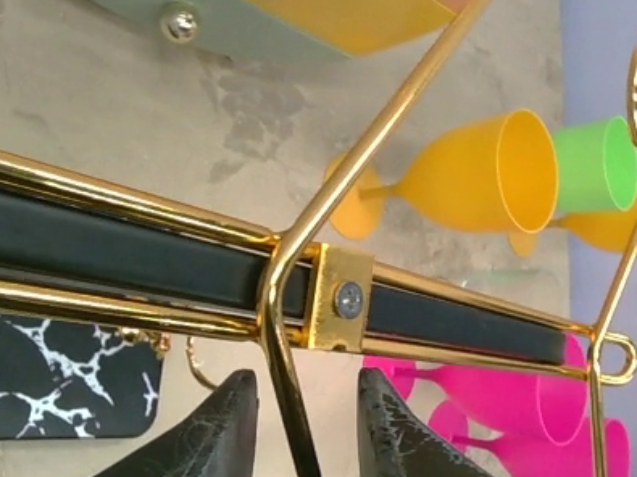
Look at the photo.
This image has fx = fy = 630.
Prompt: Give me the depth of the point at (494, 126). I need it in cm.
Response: 41.3 centimetres.

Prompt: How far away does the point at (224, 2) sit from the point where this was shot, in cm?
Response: 35.4 centimetres.

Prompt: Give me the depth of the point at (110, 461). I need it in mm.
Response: 379 millimetres.

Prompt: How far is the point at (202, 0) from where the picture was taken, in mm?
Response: 353 millimetres.

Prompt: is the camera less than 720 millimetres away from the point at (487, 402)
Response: Yes.

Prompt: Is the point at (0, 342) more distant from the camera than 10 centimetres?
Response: Yes.

